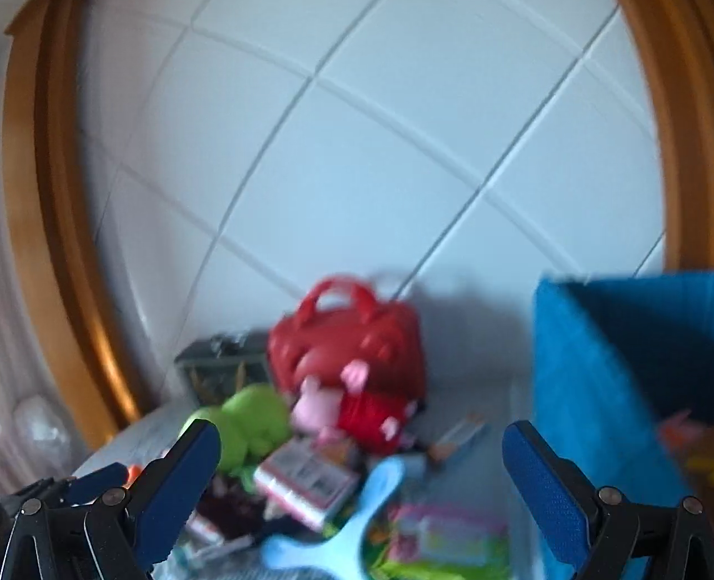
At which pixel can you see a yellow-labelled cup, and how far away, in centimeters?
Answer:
not found
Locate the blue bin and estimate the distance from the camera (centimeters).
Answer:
x=619, y=376, 19.2 centimeters
